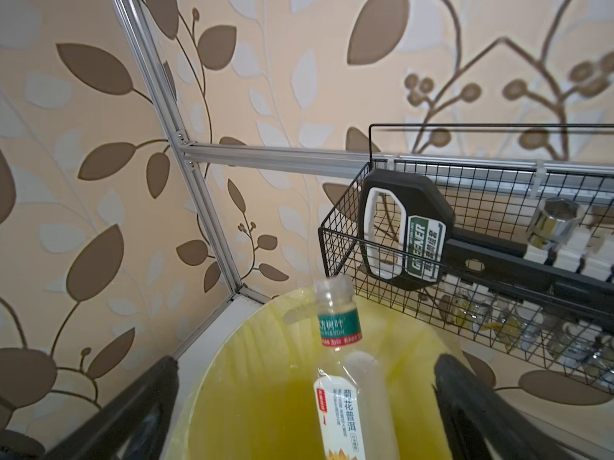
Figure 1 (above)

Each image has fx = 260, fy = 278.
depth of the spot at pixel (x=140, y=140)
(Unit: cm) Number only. 54.4
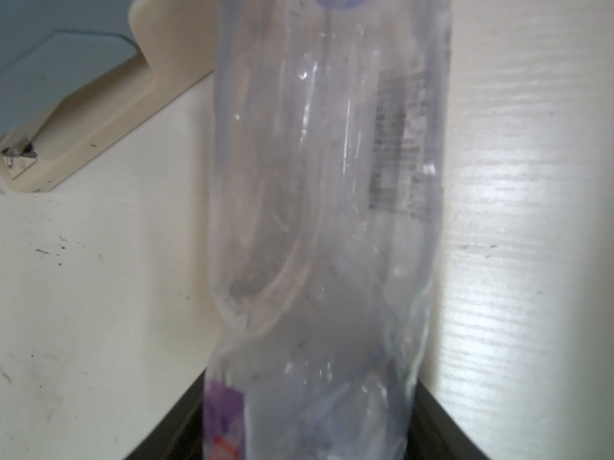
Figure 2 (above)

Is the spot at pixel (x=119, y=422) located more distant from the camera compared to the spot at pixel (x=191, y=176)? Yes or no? Yes.
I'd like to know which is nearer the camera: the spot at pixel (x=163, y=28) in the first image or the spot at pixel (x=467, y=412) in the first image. spot at pixel (x=467, y=412) in the first image
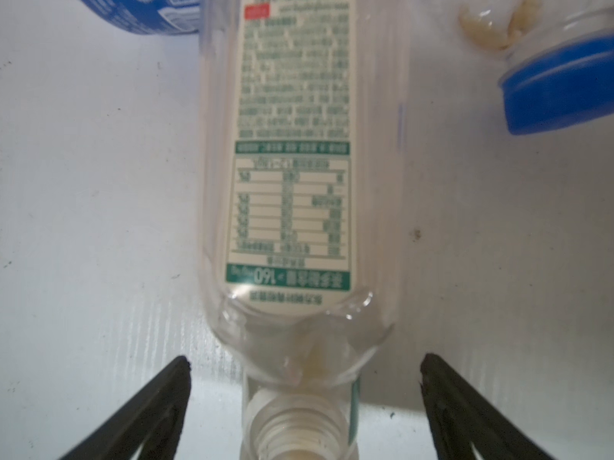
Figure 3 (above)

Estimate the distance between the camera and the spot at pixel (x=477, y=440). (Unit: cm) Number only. 6.8
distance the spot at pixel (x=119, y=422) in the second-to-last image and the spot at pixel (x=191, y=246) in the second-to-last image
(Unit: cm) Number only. 11.3
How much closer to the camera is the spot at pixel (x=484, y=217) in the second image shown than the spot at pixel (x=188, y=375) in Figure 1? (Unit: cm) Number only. 53.3
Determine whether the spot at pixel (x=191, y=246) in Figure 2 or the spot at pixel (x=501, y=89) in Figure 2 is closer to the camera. spot at pixel (x=501, y=89) in Figure 2
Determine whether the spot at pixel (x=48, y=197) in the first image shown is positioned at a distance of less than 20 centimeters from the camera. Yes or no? No.
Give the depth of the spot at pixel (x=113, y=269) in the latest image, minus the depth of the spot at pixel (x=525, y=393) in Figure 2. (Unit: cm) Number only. 3.6
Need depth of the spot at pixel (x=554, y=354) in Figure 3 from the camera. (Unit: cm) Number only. 11.2
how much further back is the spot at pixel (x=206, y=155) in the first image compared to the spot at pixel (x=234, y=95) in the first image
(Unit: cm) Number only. 9.4
